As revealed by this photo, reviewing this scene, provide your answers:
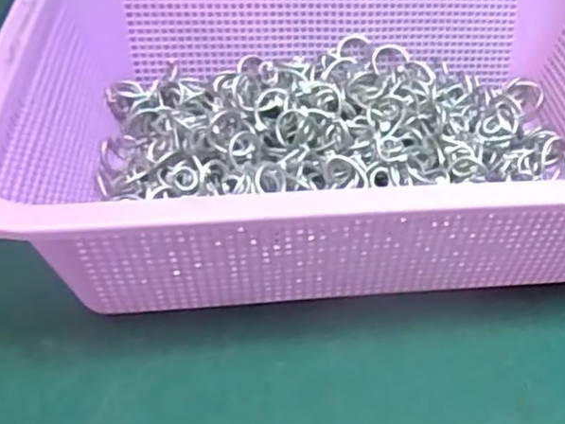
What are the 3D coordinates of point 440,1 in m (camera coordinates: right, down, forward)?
(0.094, -0.123, 0.411)

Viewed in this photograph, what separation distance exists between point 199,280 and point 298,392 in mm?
64

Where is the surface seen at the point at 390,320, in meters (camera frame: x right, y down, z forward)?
(0.048, 0.048, 0.301)

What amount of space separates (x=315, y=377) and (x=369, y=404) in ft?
0.082

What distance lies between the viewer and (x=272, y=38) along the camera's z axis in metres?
0.418

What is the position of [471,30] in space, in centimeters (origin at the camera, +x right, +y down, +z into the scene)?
(11.3, -10.7, 41.3)

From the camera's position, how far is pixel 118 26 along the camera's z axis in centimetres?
40.4

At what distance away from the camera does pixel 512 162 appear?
0.353 metres

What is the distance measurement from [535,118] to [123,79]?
0.775ft

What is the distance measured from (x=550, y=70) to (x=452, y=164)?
10.7cm

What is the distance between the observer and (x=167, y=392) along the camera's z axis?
0.920 ft

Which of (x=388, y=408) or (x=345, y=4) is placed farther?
(x=345, y=4)

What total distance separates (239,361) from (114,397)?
50 mm

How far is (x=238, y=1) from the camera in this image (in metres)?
0.411

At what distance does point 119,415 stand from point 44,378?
0.037 meters

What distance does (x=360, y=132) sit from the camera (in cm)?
35.3

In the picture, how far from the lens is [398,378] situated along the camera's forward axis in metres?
0.278

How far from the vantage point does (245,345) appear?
296mm

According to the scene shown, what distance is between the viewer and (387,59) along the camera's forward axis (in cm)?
41.4
